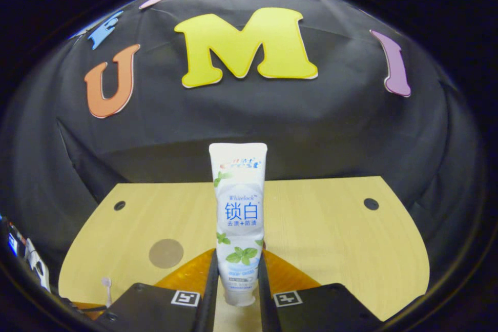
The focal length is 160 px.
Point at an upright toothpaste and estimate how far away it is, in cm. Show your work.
Position in the image: (239, 212)
Edge pixels: (216, 224), (263, 224)
Size in pixels = 263 - 216 = 47 px
Physical size ≈ 3.4 cm
Distance from the camera = focal length * physical size / size in pixels = 160 * 3.4 / 47 = 11.6 cm
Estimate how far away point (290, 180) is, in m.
0.542
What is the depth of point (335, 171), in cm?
48.9
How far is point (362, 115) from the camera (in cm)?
33.2
